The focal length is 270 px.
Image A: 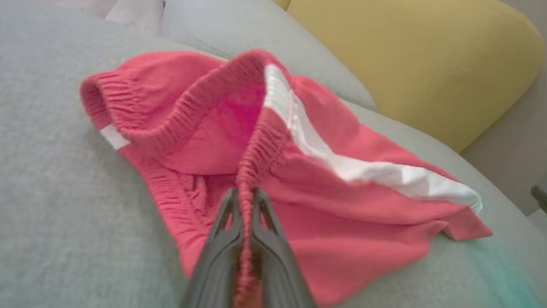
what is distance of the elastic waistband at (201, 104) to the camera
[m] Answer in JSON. {"result_m": 0.139}
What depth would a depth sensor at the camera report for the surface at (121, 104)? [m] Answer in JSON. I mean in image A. {"result_m": 0.136}
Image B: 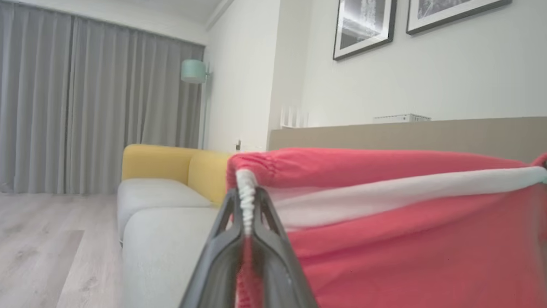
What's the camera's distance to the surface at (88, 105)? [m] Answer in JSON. {"result_m": 2.941}
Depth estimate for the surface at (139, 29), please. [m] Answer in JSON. {"result_m": 3.157}
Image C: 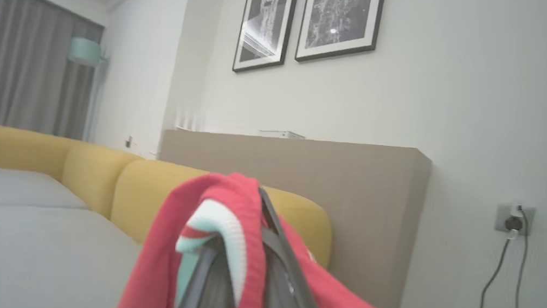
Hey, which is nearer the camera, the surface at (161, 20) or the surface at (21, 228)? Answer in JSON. {"result": "surface at (21, 228)"}
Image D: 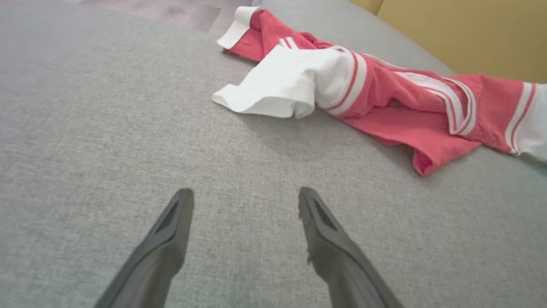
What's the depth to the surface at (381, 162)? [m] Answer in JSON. {"result_m": 0.220}
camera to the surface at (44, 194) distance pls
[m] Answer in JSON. {"result_m": 0.119}
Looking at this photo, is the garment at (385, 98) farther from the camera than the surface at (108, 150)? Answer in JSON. {"result": true}
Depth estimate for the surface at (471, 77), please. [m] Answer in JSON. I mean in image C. {"result_m": 0.980}
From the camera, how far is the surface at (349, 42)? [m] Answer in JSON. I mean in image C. {"result_m": 1.313}
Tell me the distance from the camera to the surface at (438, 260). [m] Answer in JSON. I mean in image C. {"result_m": 0.890}
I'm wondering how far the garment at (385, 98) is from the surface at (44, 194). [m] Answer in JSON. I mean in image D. {"result_m": 0.254}
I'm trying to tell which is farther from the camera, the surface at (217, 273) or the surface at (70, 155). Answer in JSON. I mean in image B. {"result": "surface at (70, 155)"}
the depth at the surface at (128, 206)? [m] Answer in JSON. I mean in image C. {"result_m": 1.220}
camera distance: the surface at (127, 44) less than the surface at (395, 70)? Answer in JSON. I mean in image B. {"result": false}
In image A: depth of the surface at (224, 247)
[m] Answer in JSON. {"result_m": 0.072}
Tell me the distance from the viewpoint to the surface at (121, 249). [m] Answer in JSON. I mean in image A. {"result_m": 0.112}
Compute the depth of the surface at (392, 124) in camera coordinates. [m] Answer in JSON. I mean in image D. {"result_m": 0.256}
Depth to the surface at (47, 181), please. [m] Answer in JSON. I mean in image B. {"result_m": 2.716}
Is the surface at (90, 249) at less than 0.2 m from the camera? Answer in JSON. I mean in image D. {"result": true}
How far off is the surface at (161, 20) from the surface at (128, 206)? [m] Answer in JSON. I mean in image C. {"result_m": 1.548}
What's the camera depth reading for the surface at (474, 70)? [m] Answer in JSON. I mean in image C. {"result_m": 0.979}
